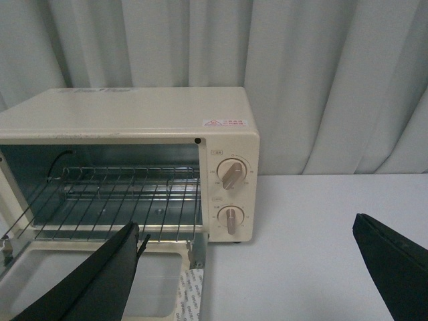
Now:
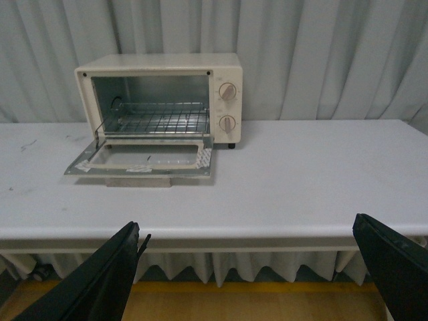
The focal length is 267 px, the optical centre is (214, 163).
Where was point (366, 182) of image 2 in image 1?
[366, 182]
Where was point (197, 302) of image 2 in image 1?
hidden
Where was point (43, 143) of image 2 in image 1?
hidden
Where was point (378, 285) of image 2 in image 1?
on the gripper
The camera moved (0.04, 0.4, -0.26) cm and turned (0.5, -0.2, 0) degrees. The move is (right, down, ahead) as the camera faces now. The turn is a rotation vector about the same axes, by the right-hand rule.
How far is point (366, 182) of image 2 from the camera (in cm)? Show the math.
Same point in image 1: (366, 182)
Lens distortion: small
Corrected for the turn = (366, 182) rotated by (-0.5, 0.2, 0) degrees = (367, 184)
Shift in y = 184 - 182 = 2 px, too small to triangulate
Estimated depth ~ 55.9 cm
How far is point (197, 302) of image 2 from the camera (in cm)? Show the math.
Same point in image 1: hidden, so can't triangulate
Estimated depth ~ 107.3 cm
